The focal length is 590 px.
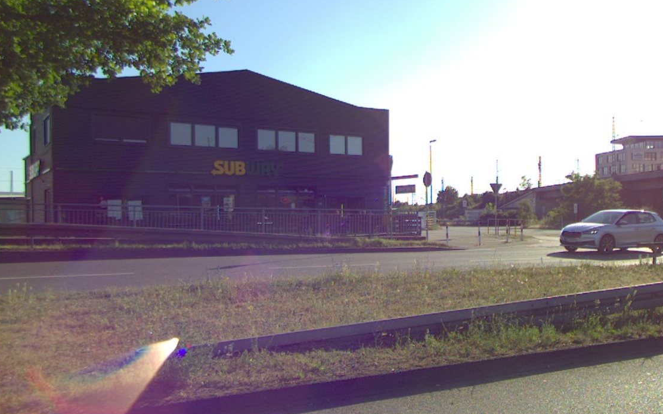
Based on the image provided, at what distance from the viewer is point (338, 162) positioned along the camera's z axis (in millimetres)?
33107

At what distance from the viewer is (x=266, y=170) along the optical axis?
30815 millimetres

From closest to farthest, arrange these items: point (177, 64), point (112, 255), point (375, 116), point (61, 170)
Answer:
point (177, 64), point (112, 255), point (61, 170), point (375, 116)

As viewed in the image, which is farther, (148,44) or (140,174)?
(140,174)

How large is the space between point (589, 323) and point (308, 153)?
26.4 metres

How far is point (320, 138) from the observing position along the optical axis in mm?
32447

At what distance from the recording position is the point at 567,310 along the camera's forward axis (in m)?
6.76

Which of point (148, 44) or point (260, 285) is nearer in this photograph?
point (148, 44)

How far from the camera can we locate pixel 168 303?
7.74 metres

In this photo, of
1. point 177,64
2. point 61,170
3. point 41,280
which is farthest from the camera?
point 61,170

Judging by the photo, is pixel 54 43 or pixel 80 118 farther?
pixel 80 118

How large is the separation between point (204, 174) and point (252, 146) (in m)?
2.90

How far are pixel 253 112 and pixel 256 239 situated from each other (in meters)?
14.2

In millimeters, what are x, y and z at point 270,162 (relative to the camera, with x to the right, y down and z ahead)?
(-3152, -2216, 30877)

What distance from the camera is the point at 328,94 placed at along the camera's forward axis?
107 feet

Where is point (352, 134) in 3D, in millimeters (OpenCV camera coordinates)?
(1260, -4019, 33866)

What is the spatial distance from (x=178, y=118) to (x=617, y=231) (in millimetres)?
19897

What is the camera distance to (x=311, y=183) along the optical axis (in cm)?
3235

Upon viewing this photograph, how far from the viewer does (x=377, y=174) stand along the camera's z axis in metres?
34.8

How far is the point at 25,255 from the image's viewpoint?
31.5ft

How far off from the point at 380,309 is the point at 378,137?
27.8 metres

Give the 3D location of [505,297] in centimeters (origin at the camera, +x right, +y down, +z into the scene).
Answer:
(221, 110, 732)

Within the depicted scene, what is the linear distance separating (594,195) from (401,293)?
226 ft
